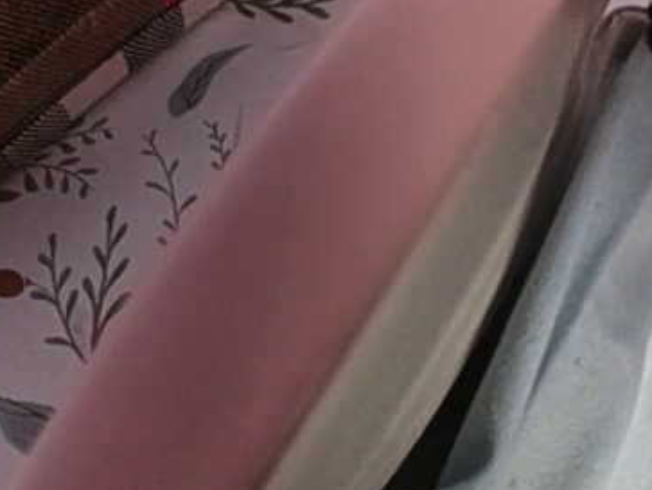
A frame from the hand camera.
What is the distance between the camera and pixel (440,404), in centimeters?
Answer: I'd estimate 10.6 centimeters.
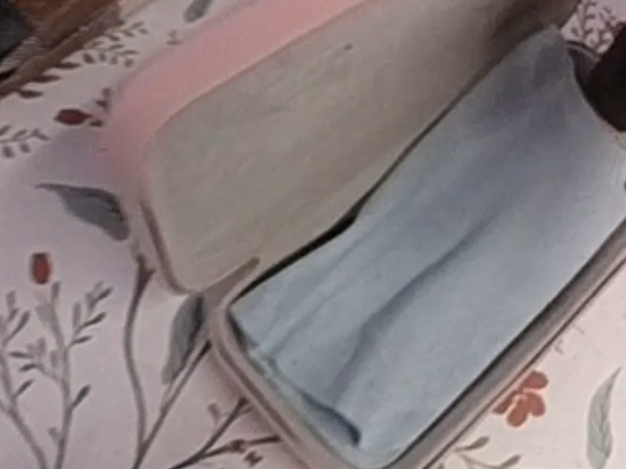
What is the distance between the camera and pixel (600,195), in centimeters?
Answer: I'd estimate 21.5 centimeters.
